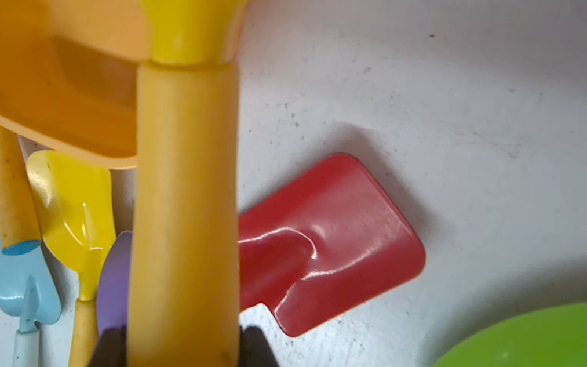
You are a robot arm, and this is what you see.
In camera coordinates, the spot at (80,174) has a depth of 23.7 centimetres.
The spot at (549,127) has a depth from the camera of 20.4 centimetres.
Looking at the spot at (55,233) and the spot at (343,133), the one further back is the spot at (55,233).
